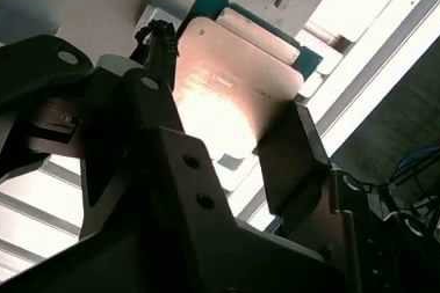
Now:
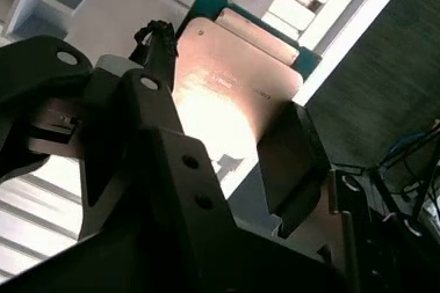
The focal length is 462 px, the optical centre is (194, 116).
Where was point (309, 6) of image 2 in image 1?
[335, 44]
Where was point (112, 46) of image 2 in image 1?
hidden
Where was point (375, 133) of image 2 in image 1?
[384, 147]
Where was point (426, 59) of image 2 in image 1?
[439, 70]
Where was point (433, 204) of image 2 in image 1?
out of view
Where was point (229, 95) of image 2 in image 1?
moved
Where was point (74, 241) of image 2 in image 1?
out of view
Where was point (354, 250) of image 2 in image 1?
on the gripper
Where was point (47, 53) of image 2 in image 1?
on the gripper
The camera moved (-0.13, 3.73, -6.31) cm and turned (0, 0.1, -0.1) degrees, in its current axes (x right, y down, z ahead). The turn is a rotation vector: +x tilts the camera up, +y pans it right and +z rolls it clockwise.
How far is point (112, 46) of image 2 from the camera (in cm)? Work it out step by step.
In image 1: hidden, so can't triangulate
Depth by eye ~ 32.2 cm
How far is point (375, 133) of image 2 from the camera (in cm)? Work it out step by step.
In image 1: (384, 147)
Lens distortion: small
Corrected for the turn = (384, 147) rotated by (0, -0.1, 0.1) degrees = (383, 147)
Shift in y = 147 - 133 = 14 px
Pixels from centre = 147 - 116 = 31 px
Depth = (focal length * move down - pixels from centre * move ahead) / shift = (462 * 3.73 - 31 * (-6.31)) / 14 = (1723.26 - (-195.61)) / 14 = 1918.87 / 14 = 137.1 cm
